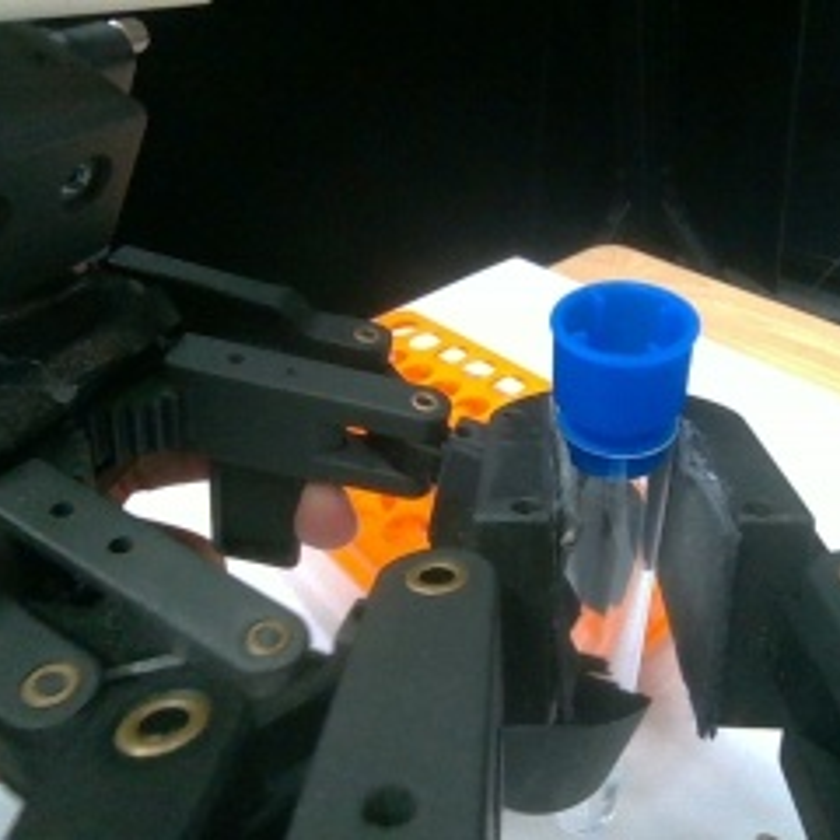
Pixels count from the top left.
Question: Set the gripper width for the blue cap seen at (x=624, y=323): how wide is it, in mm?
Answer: 12 mm

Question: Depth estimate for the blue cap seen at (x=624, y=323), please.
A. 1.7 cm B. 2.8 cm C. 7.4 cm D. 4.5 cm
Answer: C

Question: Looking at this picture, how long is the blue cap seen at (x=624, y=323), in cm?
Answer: 1.9 cm

